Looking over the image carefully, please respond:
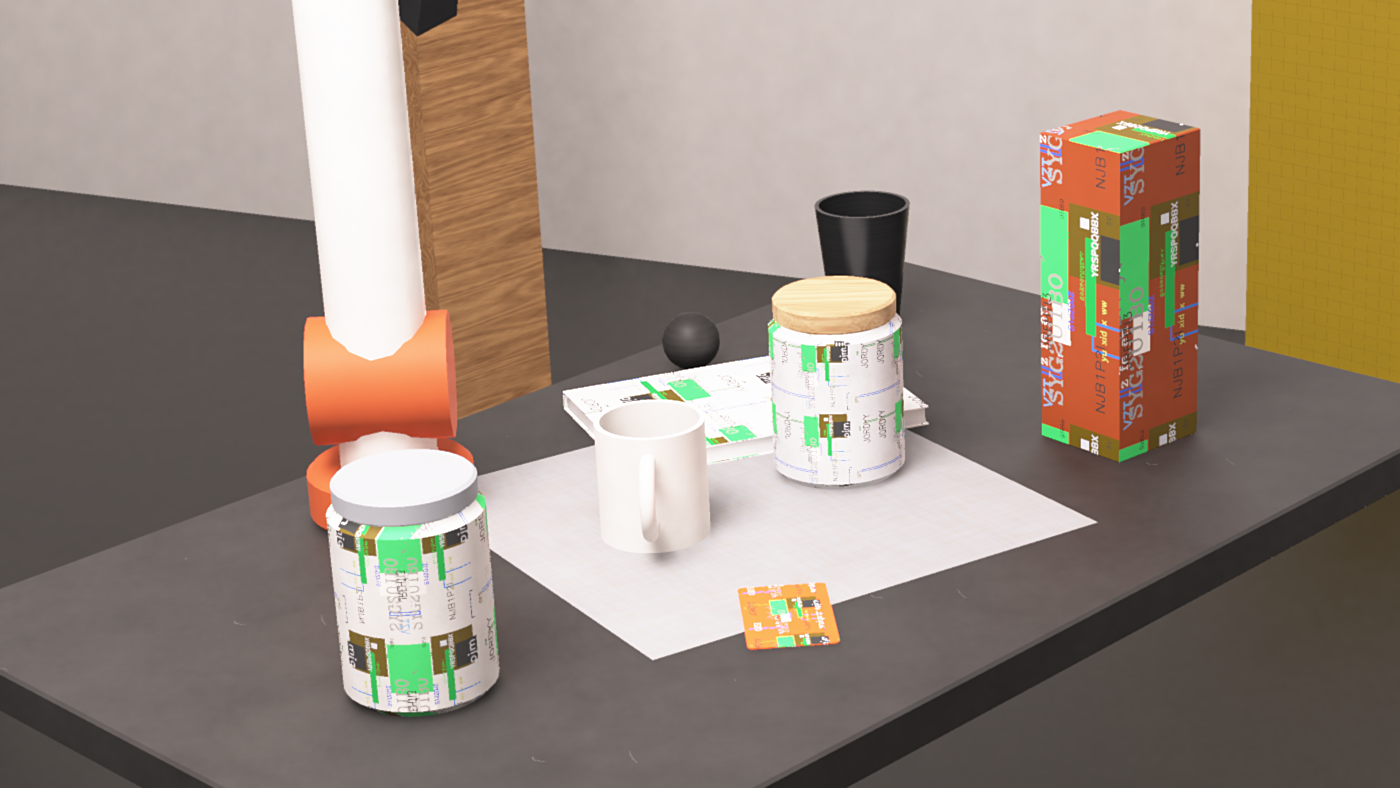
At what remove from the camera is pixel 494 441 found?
1994mm

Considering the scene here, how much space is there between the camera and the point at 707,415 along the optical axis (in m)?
1.983

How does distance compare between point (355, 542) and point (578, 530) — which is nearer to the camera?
point (355, 542)

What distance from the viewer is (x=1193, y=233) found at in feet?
6.205

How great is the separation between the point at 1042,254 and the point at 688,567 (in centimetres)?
33.8

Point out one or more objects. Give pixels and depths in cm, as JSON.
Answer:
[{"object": "ball", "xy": [691, 340], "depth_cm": 208.7}]

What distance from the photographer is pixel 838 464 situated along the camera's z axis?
1.868m

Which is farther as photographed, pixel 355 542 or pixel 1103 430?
pixel 1103 430

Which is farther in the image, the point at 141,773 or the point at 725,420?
the point at 725,420

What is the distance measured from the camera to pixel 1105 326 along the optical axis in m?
1.877

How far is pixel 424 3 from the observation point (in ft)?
7.282

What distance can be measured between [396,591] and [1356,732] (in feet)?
5.806

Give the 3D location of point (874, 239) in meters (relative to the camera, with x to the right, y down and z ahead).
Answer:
(0.130, -0.115, 2.122)

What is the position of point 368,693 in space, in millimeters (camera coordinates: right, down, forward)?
(-186, 168, 1596)

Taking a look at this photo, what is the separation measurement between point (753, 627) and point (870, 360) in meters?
0.242

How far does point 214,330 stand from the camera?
14.909ft

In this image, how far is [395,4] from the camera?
175.2 centimetres

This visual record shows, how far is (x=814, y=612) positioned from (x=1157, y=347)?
1.137 feet
